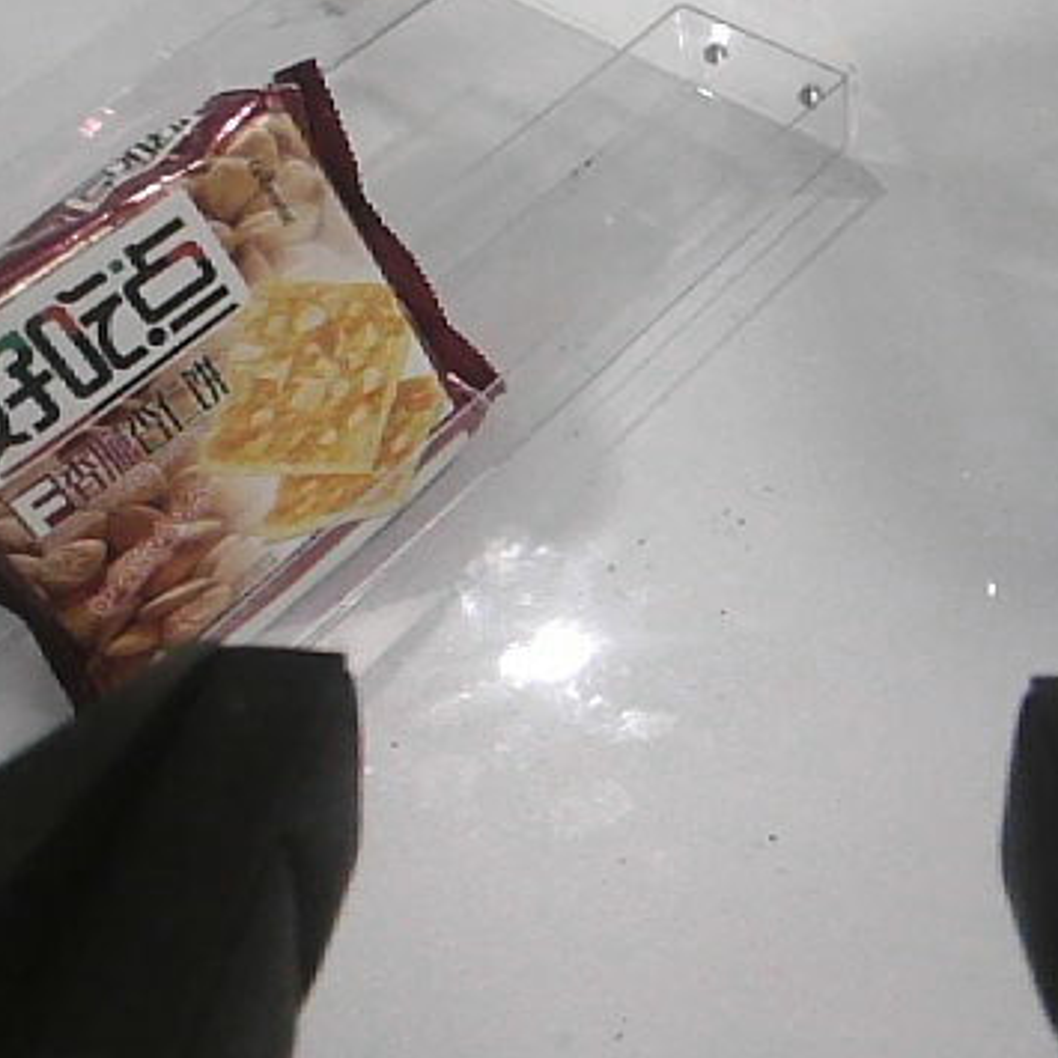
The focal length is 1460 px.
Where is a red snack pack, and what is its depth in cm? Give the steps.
Position in the image: (204, 371)
Endpoints: (42, 215), (295, 580)
Span in pixels = √((295 − 42)² + (580 − 215)²) = 444 px
Actual span ≈ 11.7 cm
Depth = focal length × actual span ÷ span in pixels = 1460 × 11.7 ÷ 444 = 38.5 cm
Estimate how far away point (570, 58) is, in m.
0.582
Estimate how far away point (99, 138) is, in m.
0.374
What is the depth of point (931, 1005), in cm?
34.2
